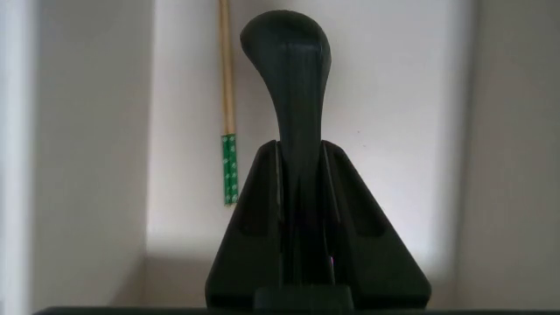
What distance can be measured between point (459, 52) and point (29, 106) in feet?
1.156

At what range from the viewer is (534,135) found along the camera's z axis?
0.201m

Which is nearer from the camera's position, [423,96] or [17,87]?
[17,87]

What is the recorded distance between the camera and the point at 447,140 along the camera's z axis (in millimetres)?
285

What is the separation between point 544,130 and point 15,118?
0.340 metres

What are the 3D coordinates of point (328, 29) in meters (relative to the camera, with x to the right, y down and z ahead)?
(0.052, -0.131, 0.293)

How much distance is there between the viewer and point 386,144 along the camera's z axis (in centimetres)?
29.2

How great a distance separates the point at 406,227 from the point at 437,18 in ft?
0.698

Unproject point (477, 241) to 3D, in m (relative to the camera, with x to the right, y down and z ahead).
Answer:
(0.181, 0.077, 0.257)

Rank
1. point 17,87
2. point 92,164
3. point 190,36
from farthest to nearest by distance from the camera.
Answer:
point 190,36 > point 92,164 > point 17,87

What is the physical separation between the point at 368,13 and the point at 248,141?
18.2 cm

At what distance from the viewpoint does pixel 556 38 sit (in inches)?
7.30

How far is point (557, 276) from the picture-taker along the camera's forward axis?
17.9 cm

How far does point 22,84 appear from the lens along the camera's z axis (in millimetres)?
169

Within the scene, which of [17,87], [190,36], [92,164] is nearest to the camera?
[17,87]

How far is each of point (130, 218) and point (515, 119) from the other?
349 millimetres

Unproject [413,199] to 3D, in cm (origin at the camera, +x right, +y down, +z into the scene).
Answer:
(13.8, 4.4, 29.1)

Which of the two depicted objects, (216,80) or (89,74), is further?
(216,80)

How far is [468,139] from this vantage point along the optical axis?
279 mm

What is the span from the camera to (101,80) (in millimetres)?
227

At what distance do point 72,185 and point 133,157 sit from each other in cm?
7.9

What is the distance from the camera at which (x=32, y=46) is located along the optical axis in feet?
0.558
